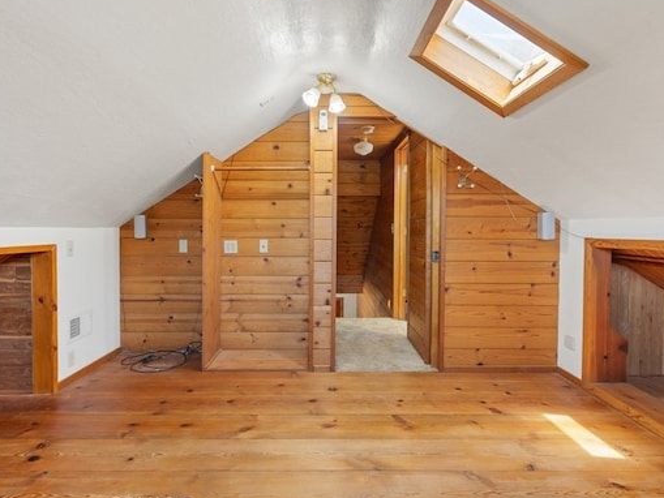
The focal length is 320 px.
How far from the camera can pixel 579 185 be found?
199cm

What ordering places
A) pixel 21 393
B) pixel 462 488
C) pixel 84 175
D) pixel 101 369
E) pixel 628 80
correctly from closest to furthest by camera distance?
pixel 628 80 < pixel 462 488 < pixel 84 175 < pixel 21 393 < pixel 101 369

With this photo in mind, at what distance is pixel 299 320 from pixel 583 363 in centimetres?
220

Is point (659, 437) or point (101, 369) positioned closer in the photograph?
point (659, 437)

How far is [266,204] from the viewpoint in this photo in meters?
2.87

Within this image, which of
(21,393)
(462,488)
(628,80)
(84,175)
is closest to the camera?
(628,80)

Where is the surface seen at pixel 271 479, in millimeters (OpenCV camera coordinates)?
(-279, 1046, 1486)

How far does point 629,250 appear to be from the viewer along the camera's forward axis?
2.12m

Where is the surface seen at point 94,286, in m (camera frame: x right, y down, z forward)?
(-1.94, 0.30, 2.55)

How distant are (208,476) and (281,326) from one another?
4.88ft

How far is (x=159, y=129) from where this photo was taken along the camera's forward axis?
1834 millimetres

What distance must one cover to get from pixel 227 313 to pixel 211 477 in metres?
1.55

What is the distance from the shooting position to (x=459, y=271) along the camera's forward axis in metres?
2.59

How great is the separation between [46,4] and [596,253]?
317 centimetres

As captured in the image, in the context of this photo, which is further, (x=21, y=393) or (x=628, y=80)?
(x=21, y=393)

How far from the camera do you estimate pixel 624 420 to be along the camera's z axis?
2.01m

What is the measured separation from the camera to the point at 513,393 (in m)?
2.30

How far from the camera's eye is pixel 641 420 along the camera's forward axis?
6.49 ft

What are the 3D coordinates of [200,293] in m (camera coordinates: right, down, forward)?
(-1.22, 0.41, 2.92)

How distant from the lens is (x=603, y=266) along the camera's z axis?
2.33 m

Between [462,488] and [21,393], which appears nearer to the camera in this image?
[462,488]

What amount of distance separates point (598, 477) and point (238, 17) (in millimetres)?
2649

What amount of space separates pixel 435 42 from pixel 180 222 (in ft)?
8.02
